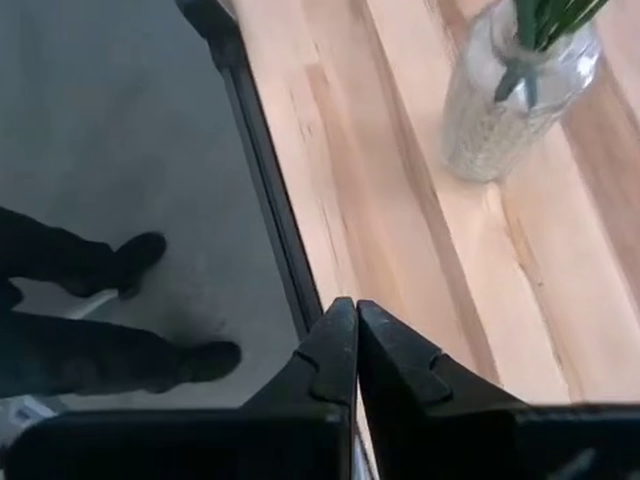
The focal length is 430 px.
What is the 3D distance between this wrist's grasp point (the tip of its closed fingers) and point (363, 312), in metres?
0.014

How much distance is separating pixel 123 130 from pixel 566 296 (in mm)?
1348

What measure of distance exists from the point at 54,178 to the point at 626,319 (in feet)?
4.970

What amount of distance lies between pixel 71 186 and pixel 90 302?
0.399m

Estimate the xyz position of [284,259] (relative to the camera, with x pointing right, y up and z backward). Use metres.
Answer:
(-0.025, -0.014, -0.303)

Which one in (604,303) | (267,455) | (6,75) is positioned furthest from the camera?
(6,75)

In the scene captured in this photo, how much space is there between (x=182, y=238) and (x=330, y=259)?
1038 mm

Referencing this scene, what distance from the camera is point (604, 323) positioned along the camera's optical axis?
26.1 centimetres

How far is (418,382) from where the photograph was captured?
64 millimetres

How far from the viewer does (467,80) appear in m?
0.179

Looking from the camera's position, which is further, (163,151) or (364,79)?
(163,151)

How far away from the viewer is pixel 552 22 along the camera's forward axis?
5.74 inches

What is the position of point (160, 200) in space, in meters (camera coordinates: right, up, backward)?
(-0.471, 0.116, -1.274)

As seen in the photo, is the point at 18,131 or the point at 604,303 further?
the point at 18,131

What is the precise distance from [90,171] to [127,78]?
1.022 ft

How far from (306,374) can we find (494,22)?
0.519ft

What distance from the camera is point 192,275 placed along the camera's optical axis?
1.235m

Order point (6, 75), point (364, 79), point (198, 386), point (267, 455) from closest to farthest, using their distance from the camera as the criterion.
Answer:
point (267, 455) < point (364, 79) < point (198, 386) < point (6, 75)

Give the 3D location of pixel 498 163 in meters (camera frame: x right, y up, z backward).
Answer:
(0.097, 0.042, -0.235)

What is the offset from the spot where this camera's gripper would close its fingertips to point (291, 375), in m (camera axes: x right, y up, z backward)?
(-0.015, -0.002, 0.042)

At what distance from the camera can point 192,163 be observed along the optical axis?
1.266 metres

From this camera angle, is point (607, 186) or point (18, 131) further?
point (18, 131)

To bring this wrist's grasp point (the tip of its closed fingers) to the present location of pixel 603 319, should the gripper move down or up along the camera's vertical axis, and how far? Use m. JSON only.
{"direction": "down", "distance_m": 0.030}

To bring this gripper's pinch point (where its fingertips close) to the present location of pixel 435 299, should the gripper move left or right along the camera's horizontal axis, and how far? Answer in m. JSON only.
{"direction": "right", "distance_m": 0.065}

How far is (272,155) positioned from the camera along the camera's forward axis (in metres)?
0.313

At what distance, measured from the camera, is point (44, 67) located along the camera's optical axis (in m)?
1.391

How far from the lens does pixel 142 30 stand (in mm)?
1334
